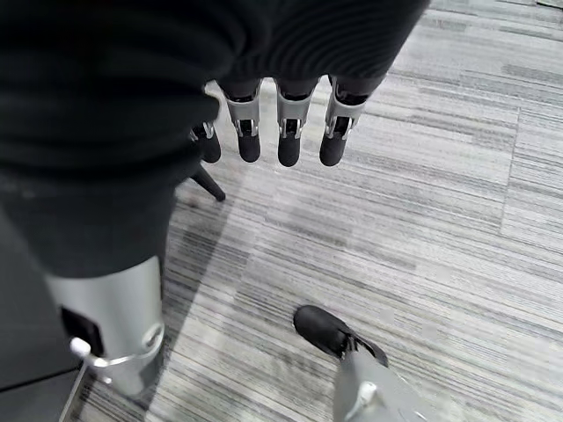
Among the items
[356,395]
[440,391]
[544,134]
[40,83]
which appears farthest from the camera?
[544,134]

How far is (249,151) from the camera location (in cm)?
17.8

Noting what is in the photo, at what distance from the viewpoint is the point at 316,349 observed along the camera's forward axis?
54.7 centimetres

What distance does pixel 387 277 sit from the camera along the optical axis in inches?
22.11

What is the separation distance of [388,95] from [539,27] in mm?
411

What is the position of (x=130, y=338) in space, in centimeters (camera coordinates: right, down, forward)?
(-3.6, 3.0, 7.4)

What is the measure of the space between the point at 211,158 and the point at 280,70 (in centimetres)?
10.2

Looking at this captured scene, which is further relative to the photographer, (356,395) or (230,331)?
(230,331)

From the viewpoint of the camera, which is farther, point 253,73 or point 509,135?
point 509,135

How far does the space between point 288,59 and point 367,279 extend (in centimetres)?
55.3

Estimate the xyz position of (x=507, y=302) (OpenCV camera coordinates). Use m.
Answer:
(0.441, 0.146, 0.515)

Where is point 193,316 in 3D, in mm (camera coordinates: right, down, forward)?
(-162, 201, 608)

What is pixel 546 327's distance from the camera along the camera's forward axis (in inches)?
19.43

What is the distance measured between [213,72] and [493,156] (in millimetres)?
736

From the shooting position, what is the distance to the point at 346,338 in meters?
0.515

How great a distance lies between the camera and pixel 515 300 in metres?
0.514

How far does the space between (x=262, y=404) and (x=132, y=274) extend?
0.575 metres

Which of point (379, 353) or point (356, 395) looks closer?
point (356, 395)

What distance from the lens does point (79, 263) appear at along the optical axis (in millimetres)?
61

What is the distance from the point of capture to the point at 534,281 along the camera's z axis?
0.518m

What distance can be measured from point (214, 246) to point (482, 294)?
0.549m

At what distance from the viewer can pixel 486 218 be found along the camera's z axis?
1.851 ft

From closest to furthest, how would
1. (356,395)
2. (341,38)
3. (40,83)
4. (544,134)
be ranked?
1. (40,83)
2. (341,38)
3. (356,395)
4. (544,134)
